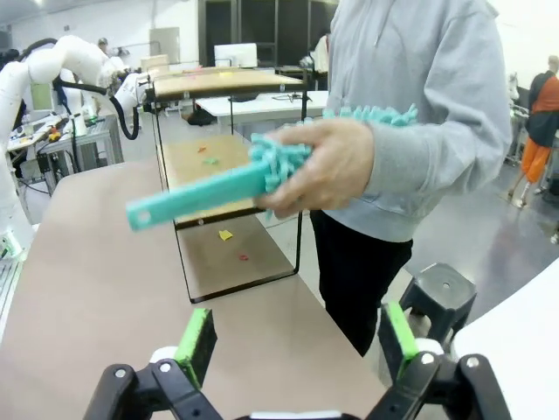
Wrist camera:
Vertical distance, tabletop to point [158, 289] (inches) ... 0.0
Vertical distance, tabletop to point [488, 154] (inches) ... 11.0
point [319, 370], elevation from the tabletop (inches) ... 0.0
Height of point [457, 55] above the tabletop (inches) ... 16.1
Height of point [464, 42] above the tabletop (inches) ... 17.0
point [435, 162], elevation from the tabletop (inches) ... 10.9
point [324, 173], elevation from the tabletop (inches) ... 11.0
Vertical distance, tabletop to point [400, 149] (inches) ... 11.5
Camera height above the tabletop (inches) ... 15.9
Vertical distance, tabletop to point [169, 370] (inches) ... 12.3
